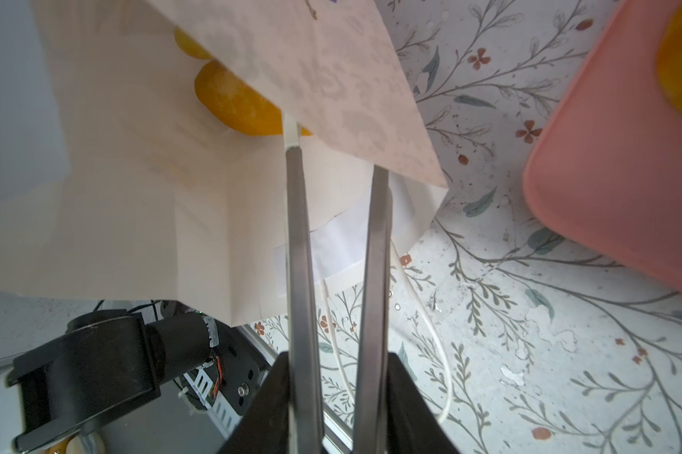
Q: What offset, measured in the gripper's frame, separates the fingertips from the pink tray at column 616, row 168? Use a full sentence.
A: To land the fingertips on the pink tray, translate the gripper 16.4 centimetres right, 4.7 centimetres up and 8.2 centimetres forward.
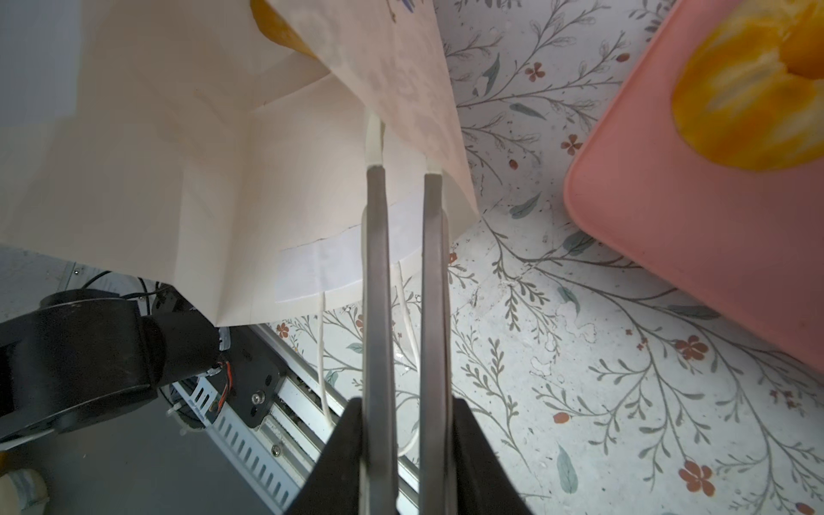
Q: What offset, measured in the gripper's frame, separates the fingertips from the pink tray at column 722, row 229? Use a full sentence.
A: To land the fingertips on the pink tray, translate the gripper 19.7 centimetres right, 1.8 centimetres up and 10.2 centimetres forward.
